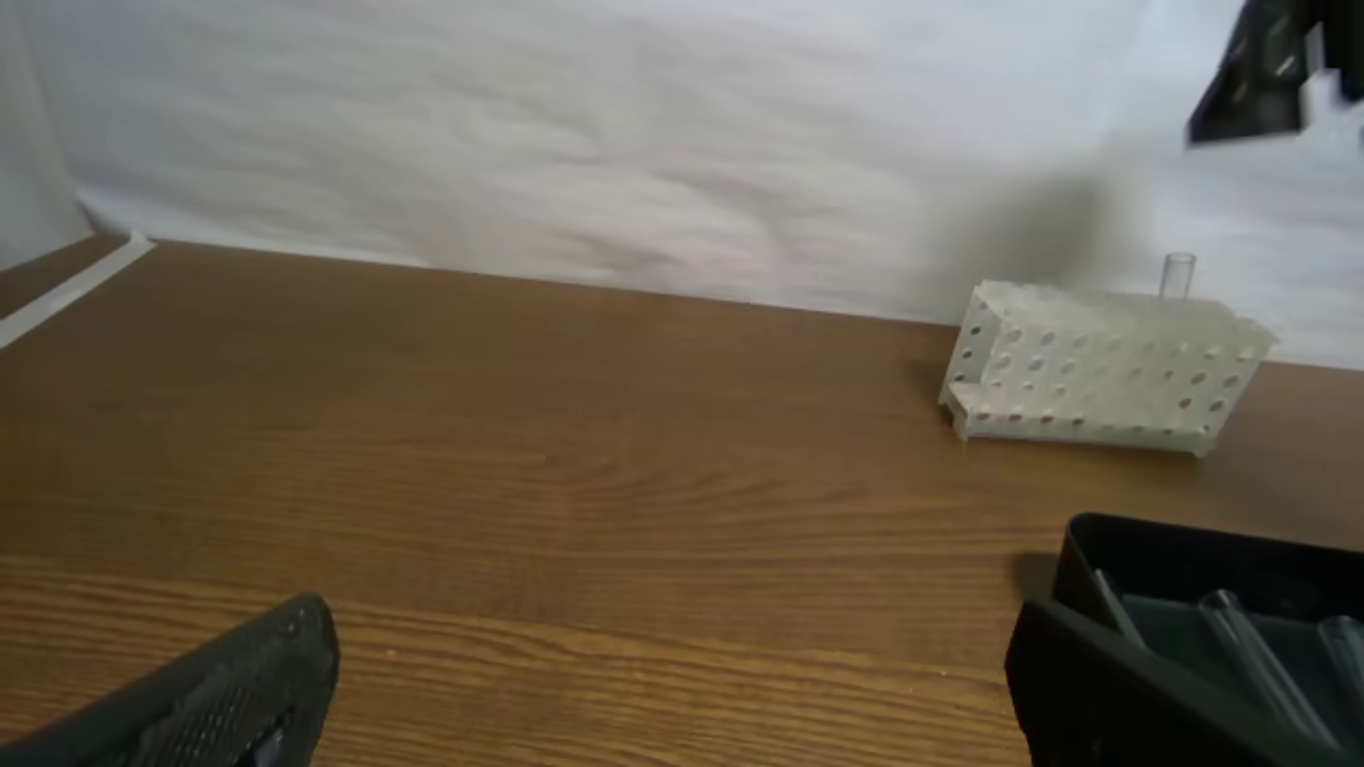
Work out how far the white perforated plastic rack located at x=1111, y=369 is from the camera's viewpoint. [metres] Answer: It's 0.442 metres away.
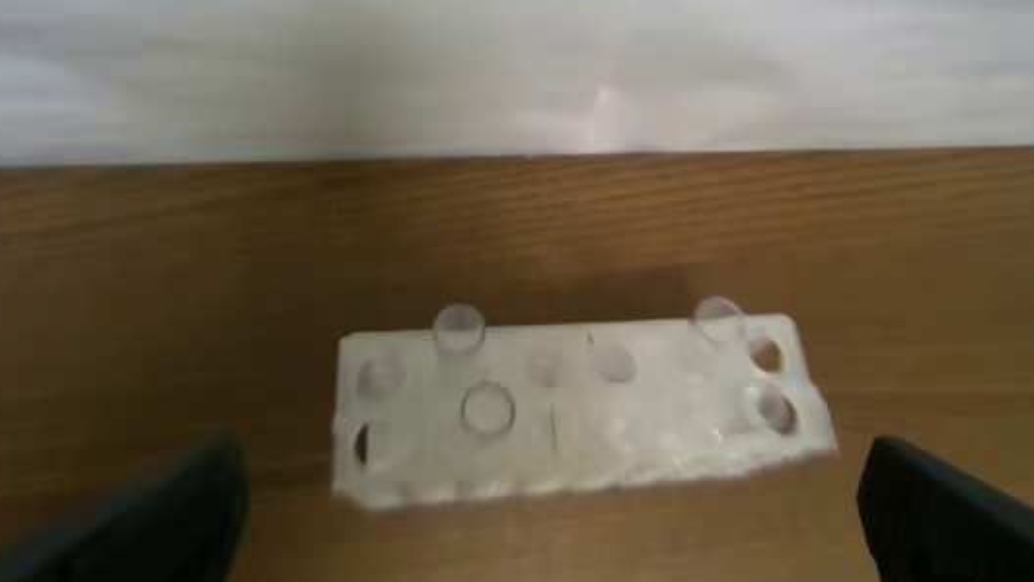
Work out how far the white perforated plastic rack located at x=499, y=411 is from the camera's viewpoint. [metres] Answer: It's 0.232 metres away.
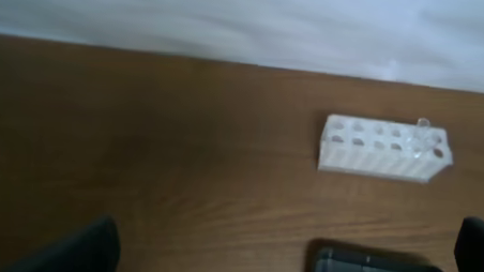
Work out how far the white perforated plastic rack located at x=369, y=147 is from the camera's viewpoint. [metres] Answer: It's 0.495 metres away.
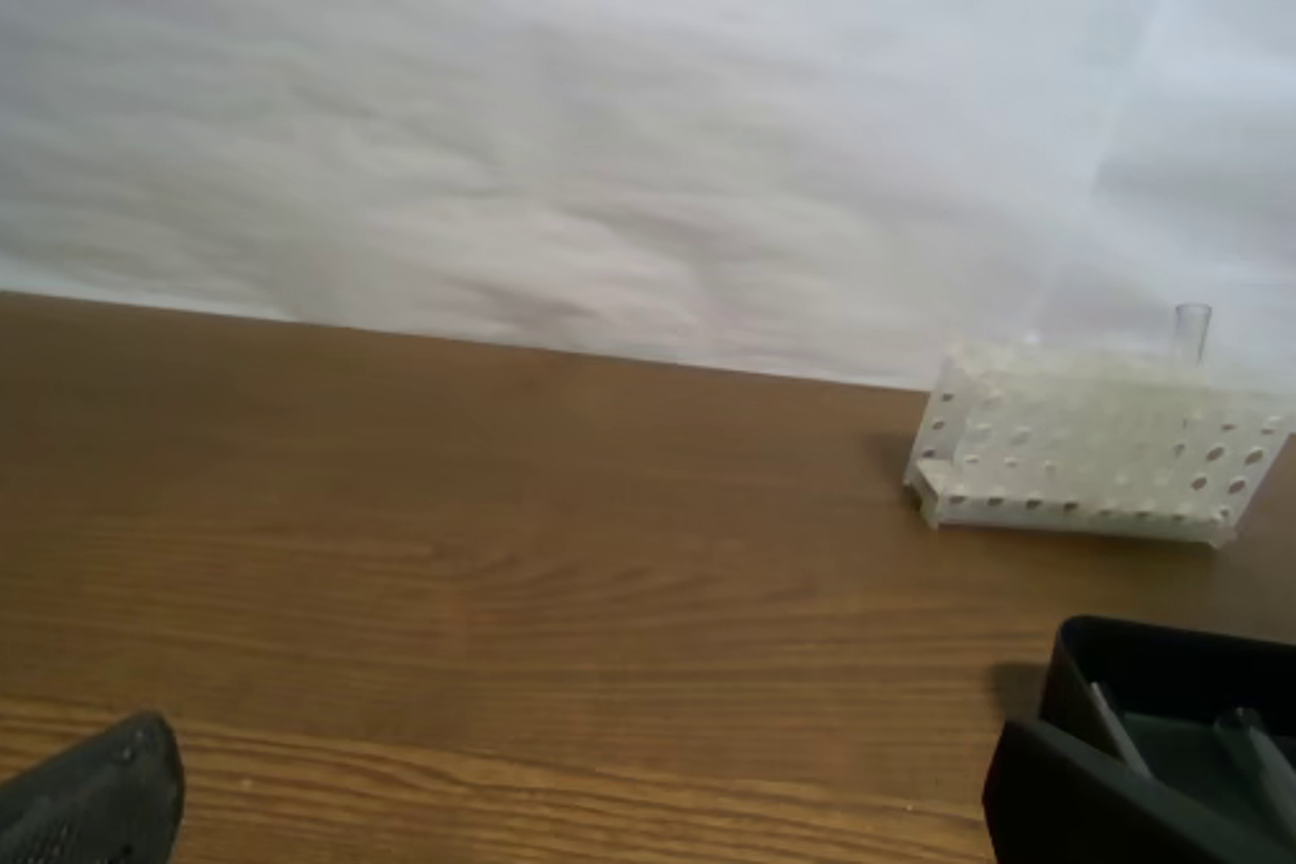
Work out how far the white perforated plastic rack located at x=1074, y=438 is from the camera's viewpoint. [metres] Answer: It's 0.442 metres away.
